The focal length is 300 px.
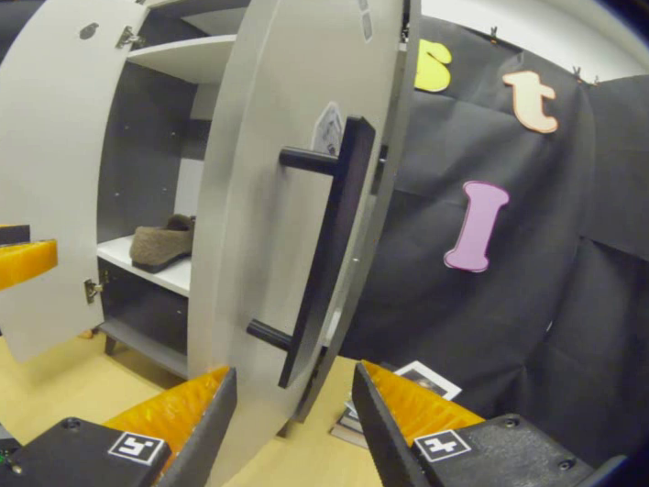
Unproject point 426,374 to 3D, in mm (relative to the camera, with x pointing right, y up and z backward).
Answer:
(255, -349, -607)

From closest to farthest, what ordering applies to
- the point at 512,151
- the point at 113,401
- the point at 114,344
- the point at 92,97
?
1. the point at 92,97
2. the point at 113,401
3. the point at 114,344
4. the point at 512,151

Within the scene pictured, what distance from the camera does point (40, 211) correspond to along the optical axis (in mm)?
306

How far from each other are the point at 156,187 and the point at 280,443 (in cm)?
71.6

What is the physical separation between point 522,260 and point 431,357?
50.4cm

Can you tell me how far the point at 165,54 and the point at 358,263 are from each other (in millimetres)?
523

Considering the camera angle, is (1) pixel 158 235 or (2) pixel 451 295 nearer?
(1) pixel 158 235

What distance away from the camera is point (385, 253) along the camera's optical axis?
0.914 metres

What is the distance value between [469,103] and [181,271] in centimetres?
96.8

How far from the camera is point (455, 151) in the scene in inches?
31.56

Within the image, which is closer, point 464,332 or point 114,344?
point 114,344

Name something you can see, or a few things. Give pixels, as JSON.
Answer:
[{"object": "door handle", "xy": [331, 237]}]

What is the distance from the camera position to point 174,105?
22.32 inches

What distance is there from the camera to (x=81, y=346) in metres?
0.496

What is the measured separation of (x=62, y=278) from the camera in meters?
0.382

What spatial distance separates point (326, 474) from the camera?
1.268ft

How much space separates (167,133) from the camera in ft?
1.926

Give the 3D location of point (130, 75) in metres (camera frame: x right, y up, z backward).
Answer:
(-0.365, 0.389, -0.390)
